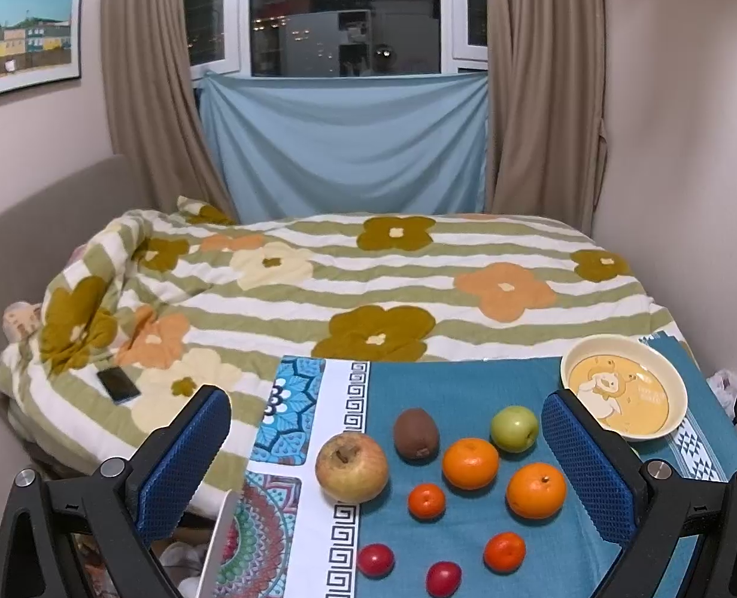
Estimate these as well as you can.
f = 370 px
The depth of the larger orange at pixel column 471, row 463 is 32.6 cm.
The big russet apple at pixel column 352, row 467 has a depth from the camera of 31.4 cm.
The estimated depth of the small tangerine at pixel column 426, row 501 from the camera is 30.9 cm.
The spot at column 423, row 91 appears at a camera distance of 141.0 cm.
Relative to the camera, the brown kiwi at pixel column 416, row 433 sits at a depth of 37.3 cm.
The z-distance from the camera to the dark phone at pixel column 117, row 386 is 70.7 cm.
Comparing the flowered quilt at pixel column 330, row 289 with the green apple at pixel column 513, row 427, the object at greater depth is the flowered quilt.
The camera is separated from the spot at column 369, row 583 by 26.2 cm.
